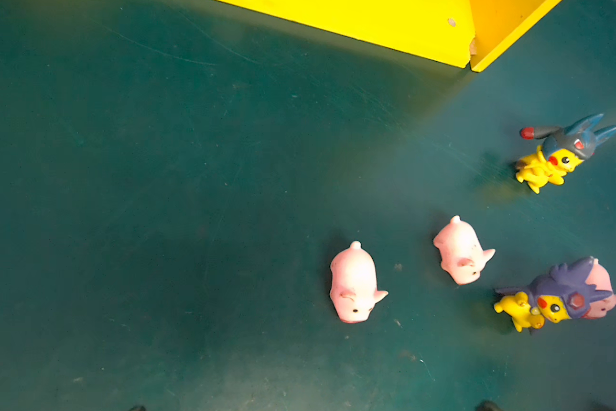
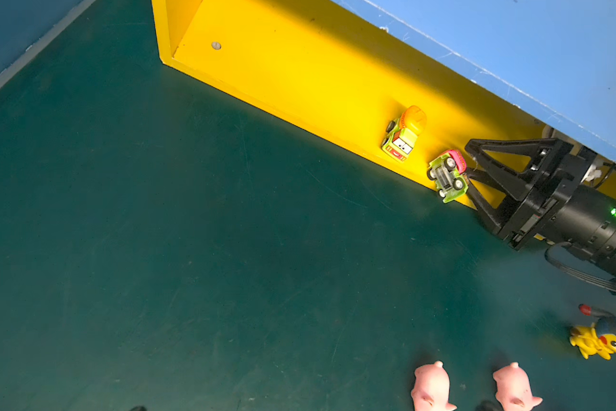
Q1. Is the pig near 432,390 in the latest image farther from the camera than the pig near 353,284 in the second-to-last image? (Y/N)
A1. Y.

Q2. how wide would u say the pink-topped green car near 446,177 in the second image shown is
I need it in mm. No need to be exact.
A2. 35

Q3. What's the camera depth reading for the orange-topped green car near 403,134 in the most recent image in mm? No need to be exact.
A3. 329

